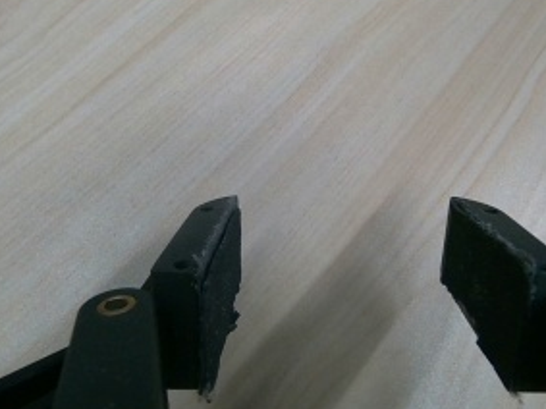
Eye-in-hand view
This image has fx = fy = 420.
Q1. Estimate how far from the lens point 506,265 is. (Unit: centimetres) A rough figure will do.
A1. The camera is 7 centimeters from point 506,265.

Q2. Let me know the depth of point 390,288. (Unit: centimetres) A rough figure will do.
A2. The camera is 12 centimeters from point 390,288.

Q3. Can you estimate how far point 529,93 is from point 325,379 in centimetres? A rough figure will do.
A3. That's roughly 13 centimeters.

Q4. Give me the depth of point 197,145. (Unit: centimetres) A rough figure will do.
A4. Around 13 centimeters.

